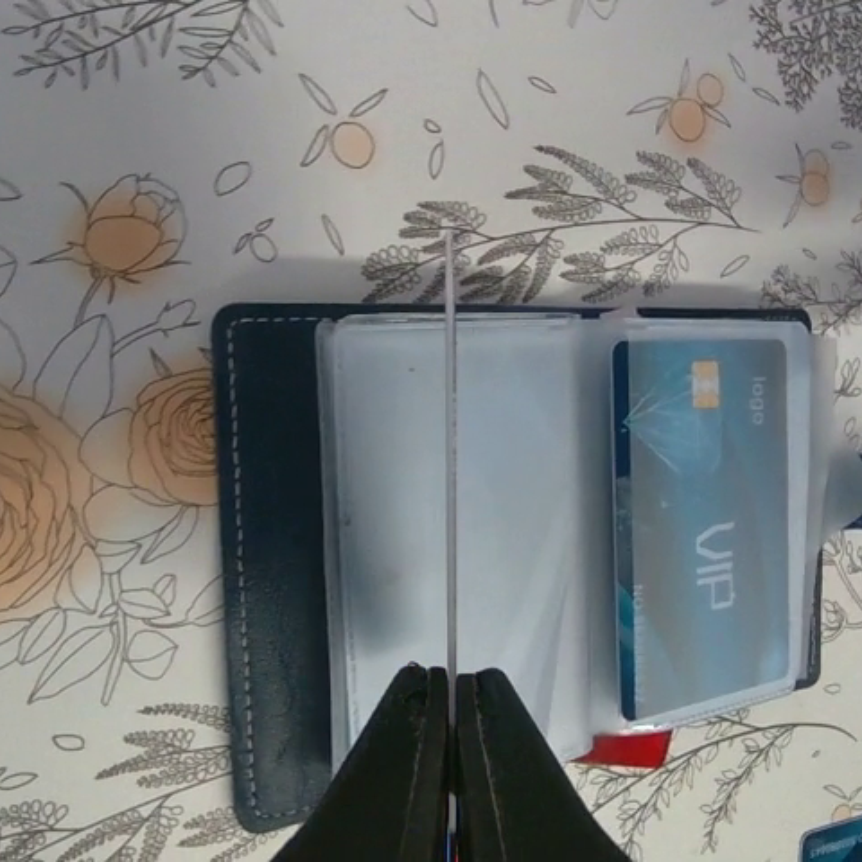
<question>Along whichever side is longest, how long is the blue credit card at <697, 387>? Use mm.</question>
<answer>85 mm</answer>
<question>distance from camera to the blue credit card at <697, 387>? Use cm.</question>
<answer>17.9 cm</answer>
